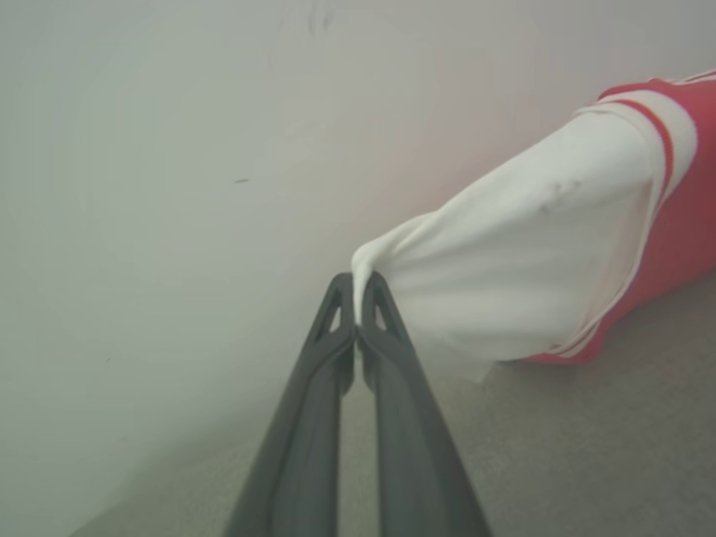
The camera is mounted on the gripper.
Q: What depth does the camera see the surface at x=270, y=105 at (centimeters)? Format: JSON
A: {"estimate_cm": 30.5}
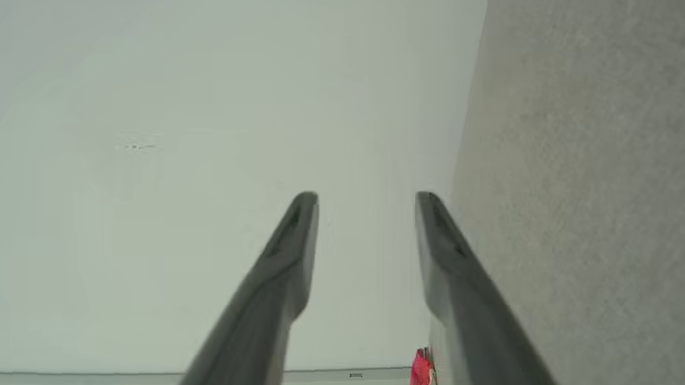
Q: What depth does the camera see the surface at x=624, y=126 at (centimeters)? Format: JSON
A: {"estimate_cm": 15.4}
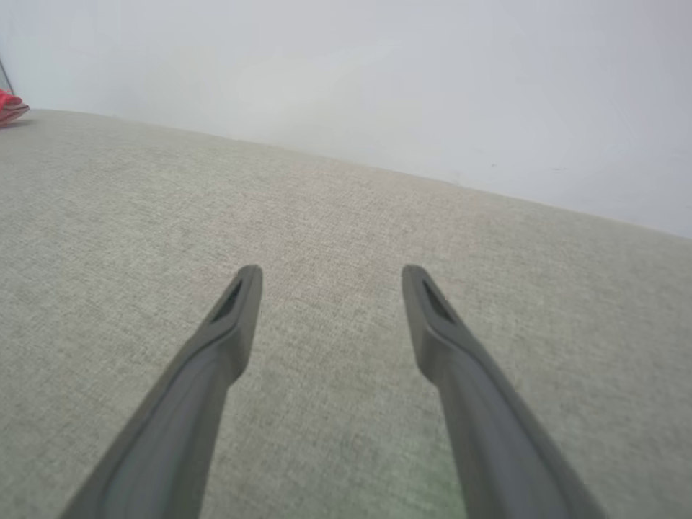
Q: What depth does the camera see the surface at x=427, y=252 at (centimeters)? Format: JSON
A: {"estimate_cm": 19.7}
